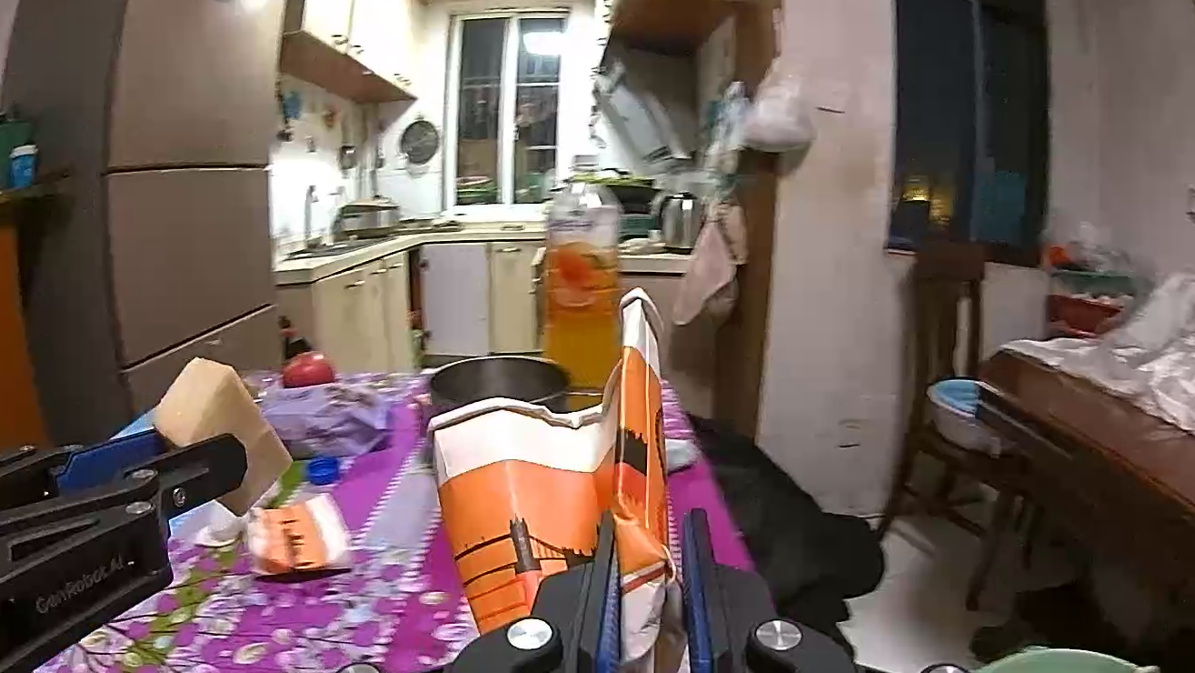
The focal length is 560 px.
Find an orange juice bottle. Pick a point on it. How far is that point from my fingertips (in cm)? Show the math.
Where the fingertips would meet: at (659, 537), depth ≈ 12.9 cm
Orange juice bottle: at (582, 249), depth ≈ 58.3 cm
Ahead = object depth − fingertip depth = 58.3 − 12.9 = 45.4 cm
Right of the fingertips ≈ -7.9 cm
Down from the fingertips ≈ -18.0 cm
Total distance = √(ahead² + right² + down²) = √(45.4² + (-7.9)² + (-18.0)²) = 49.5 cm
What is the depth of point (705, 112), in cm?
205.8
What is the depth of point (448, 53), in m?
3.014
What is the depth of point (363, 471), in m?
0.495
